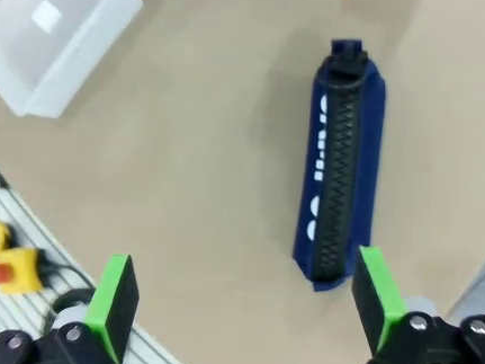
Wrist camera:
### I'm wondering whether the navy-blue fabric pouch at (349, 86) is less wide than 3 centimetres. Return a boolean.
False

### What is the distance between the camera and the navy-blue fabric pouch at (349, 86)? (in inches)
12.9 inches.

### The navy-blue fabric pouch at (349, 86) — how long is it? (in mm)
226 millimetres.

